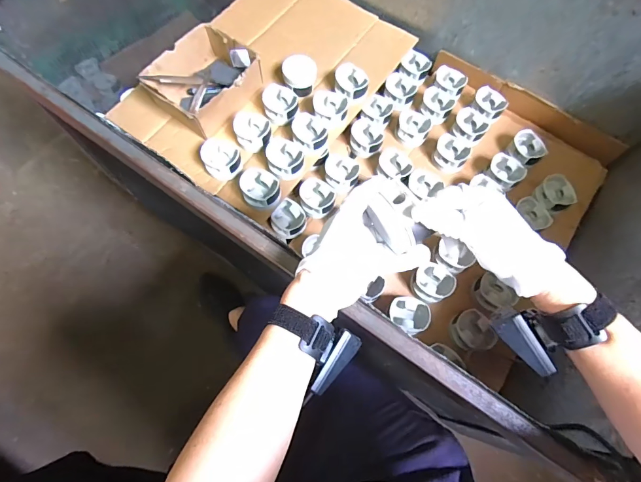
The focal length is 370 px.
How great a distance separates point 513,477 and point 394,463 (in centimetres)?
71.1

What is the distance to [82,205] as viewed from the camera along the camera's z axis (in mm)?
1147

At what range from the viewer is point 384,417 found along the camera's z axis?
46.5cm

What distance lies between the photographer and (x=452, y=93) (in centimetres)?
89.6

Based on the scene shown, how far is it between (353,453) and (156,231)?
0.94 metres

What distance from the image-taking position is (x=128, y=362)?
1062 millimetres

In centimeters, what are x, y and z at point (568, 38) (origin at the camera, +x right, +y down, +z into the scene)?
(50.6, -41.4, 74.9)

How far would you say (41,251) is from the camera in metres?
1.11

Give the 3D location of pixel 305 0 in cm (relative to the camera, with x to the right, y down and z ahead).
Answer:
(-4.0, -61.8, 94.3)

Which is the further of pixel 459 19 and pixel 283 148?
pixel 459 19

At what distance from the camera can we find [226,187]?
77.3 cm

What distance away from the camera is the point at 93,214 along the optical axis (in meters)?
1.14

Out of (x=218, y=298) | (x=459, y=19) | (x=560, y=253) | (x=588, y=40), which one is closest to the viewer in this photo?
(x=560, y=253)

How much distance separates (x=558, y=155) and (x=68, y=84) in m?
1.50

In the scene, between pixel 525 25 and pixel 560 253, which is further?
pixel 525 25

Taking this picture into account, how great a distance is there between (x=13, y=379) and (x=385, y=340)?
3.352 feet

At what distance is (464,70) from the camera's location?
3.042ft

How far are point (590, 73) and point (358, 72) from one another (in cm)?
49.1

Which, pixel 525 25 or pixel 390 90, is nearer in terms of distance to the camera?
pixel 525 25

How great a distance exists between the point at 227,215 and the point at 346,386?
259mm

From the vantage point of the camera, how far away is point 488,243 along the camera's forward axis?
0.36 metres

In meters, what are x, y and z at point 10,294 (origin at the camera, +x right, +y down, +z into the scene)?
(-0.894, 0.154, 1.058)

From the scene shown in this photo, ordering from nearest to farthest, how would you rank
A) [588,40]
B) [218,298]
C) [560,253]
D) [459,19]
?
[560,253], [588,40], [459,19], [218,298]
